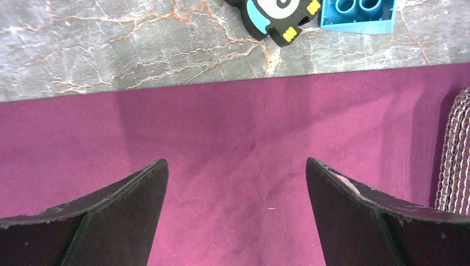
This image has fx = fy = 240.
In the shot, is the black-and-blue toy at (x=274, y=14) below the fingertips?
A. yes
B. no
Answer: B. no
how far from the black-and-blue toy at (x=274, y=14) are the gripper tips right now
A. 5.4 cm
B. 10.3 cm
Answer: B. 10.3 cm
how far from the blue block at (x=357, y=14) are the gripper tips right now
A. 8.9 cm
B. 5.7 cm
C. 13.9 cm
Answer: C. 13.9 cm
